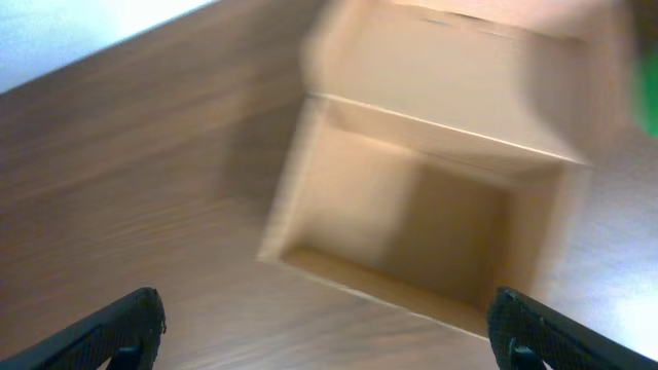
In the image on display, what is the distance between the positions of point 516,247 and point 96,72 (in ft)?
1.70

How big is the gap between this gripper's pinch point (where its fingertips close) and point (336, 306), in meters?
0.27

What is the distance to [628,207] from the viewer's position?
30.2 centimetres

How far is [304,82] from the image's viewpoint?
36.2 centimetres

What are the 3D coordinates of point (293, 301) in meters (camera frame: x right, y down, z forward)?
(-0.038, 0.122, 0.353)

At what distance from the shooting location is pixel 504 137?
9.79 inches

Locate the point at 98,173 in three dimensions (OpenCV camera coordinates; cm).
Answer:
(-28.1, -1.6, 40.2)

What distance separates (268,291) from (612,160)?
1.176ft

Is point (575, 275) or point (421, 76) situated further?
point (575, 275)

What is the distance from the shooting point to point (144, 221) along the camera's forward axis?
0.39m

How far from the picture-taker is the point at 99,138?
0.40m

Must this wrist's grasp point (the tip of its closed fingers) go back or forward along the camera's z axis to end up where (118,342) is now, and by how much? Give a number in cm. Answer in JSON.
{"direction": "back", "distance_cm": 2.0}

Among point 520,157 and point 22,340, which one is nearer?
point 520,157

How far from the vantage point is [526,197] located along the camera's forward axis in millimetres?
318

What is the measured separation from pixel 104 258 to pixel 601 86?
1.841 ft

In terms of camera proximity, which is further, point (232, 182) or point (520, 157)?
point (232, 182)

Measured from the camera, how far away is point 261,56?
1.220 feet

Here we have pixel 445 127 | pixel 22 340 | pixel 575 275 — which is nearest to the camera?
pixel 445 127

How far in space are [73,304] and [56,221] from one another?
0.343 feet

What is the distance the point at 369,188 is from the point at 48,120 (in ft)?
1.35

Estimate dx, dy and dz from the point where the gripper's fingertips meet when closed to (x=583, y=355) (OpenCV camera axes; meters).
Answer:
(0.048, -0.002, -0.034)

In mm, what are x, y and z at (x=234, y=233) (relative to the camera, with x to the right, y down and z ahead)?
(-104, 53, 368)

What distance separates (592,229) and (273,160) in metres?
0.32

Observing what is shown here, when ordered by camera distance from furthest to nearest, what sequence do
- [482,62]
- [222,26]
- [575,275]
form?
[222,26]
[575,275]
[482,62]

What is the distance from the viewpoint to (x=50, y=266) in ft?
1.34

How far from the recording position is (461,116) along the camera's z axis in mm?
256

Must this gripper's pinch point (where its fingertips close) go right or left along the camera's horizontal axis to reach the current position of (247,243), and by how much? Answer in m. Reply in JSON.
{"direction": "left", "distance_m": 0.089}
